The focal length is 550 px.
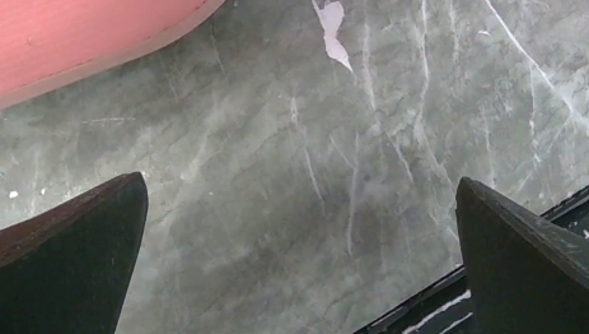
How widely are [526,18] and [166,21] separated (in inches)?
6.88

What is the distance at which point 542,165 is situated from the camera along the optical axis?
0.850 ft

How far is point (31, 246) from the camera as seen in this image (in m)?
0.10

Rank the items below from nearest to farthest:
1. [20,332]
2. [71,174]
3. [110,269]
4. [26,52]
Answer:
1. [20,332]
2. [110,269]
3. [26,52]
4. [71,174]

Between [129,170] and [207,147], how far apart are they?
3.4cm

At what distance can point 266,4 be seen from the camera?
24.6 cm

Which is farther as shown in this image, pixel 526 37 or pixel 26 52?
pixel 526 37

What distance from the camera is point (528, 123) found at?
0.852ft

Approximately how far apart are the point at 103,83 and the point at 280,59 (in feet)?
0.25

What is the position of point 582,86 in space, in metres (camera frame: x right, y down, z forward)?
(0.145, -0.040, 0.265)

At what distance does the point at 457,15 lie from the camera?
0.26 meters

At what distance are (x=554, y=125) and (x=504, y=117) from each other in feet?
0.09

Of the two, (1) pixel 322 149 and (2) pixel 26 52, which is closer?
(2) pixel 26 52

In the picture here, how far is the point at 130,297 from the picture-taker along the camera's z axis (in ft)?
0.75

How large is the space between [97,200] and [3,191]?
0.13 meters

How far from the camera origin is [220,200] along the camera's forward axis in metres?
0.24

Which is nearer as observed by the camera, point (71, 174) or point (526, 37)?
point (71, 174)

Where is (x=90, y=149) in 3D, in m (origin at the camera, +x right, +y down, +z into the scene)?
(-0.084, -0.008, 0.231)

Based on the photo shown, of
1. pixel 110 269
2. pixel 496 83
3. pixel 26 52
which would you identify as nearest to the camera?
pixel 110 269

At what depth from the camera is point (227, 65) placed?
9.51 inches

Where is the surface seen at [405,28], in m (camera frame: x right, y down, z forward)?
(0.053, -0.066, 0.255)

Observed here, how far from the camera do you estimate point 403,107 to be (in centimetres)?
25.2

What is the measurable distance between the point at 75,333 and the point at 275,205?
0.435 feet
